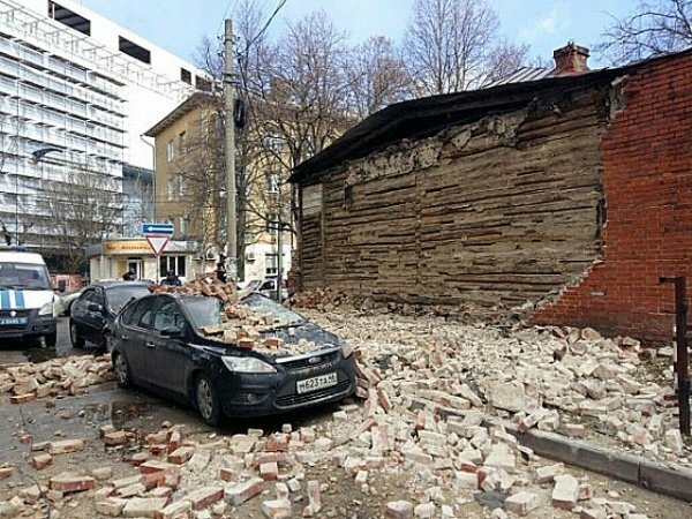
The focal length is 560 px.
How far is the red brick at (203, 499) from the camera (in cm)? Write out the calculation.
Edges: (190, 502), (223, 489)
Actual span ≈ 25.7 cm
Apparent span = √((223 − 190)² + (502 − 489)²) = 35 px
Distance = focal length × actual span / apparent span = 560 × 25.7 / 35 = 411.2 cm
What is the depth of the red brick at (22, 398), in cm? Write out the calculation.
Edges: (10, 400), (35, 396)
Actual span ≈ 35.1 cm
Apparent span = √((35 − 10)² + (400 − 396)²) = 25 px
Distance = focal length × actual span / apparent span = 560 × 35.1 / 25 = 786.2 cm
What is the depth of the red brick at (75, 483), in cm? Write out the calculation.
Edges: (49, 486), (95, 483)
Actual span ≈ 36.6 cm
Apparent span = √((95 − 49)² + (486 − 483)²) = 46 px
Distance = focal length × actual span / apparent span = 560 × 36.6 / 46 = 445.6 cm
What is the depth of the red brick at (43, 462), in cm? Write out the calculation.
Edges: (31, 461), (51, 461)
Actual span ≈ 18.6 cm
Apparent span = 51 − 31 = 20 px
Distance = focal length × actual span / apparent span = 560 × 18.6 / 20 = 520.8 cm
